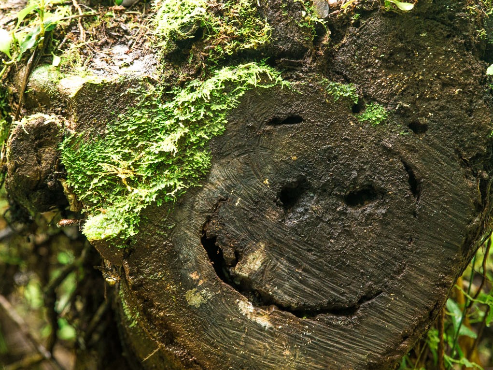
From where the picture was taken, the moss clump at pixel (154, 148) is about 0.43 meters away.
